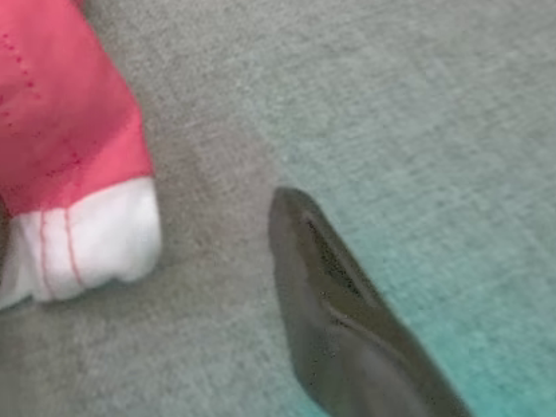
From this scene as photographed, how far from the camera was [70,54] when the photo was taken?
3.82 inches

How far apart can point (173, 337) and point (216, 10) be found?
68 mm

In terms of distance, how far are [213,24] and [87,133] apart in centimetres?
4.4

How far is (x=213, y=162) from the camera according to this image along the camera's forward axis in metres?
0.115

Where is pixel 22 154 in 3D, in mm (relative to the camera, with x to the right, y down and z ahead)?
(-38, -8, 94)

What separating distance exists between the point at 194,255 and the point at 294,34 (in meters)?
0.052

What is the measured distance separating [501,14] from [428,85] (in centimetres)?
2.7

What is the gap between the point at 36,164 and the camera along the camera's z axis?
0.314 feet

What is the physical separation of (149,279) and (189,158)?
23 mm

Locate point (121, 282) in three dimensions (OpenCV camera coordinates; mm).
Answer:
(-24, 12, 102)

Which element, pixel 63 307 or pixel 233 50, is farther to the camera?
pixel 233 50

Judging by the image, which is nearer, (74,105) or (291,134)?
(74,105)

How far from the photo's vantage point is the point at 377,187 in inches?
4.67

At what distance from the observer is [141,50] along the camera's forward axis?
0.124 meters

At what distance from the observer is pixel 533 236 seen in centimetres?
11.9

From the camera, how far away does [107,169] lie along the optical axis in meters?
0.098

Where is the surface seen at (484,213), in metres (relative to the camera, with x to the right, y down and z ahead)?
(0.033, 0.001, 0.120)

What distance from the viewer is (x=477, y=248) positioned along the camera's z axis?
0.117m

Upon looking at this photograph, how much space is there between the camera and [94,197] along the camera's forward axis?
0.317ft

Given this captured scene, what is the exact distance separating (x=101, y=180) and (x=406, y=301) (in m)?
0.051
